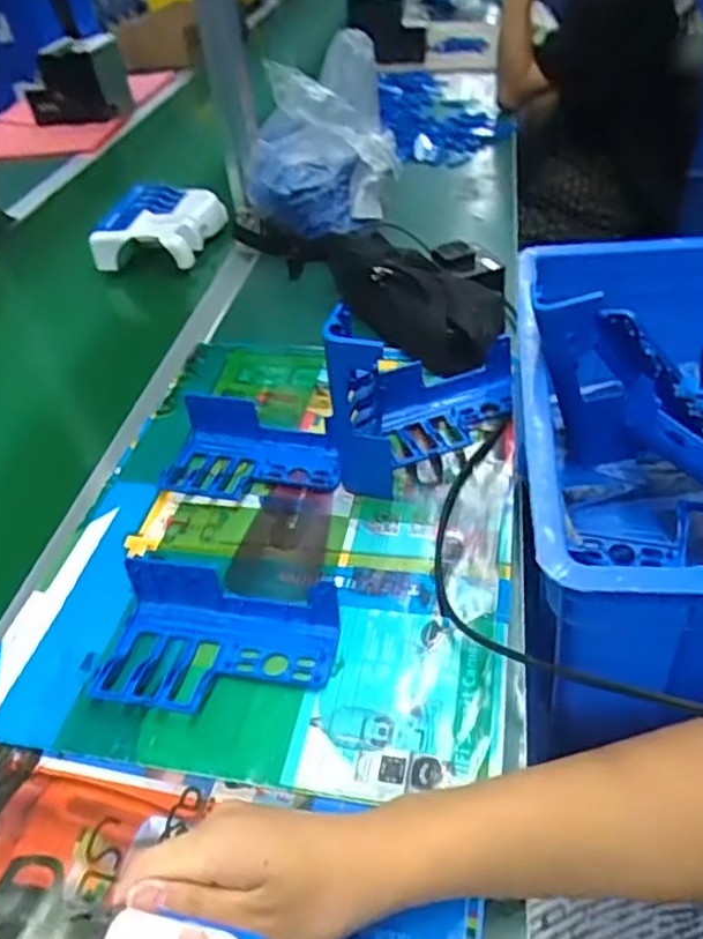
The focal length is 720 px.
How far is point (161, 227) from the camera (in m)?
0.977
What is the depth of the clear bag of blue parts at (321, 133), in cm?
92.2
